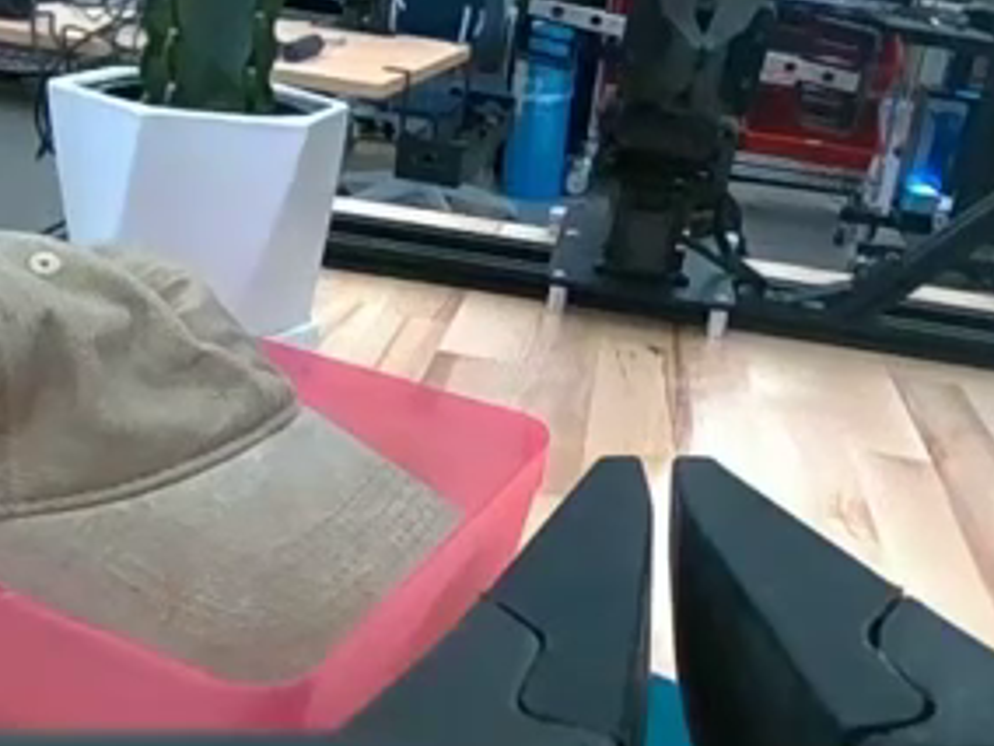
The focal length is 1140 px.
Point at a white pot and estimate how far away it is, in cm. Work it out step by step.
Pixel: (204, 187)
Endpoints: (60, 185), (331, 217)
Size in pixels = √((331 − 60)² + (217 − 185)²) = 273 px
Physical size ≈ 13.3 cm
Depth = focal length × physical size / size in pixels = 1140 × 13.3 / 273 = 55.5 cm
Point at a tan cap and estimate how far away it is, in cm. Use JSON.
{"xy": [26, 401], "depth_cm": 31.8}
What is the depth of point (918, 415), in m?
0.679
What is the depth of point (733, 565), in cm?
8.2
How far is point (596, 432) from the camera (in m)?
0.595
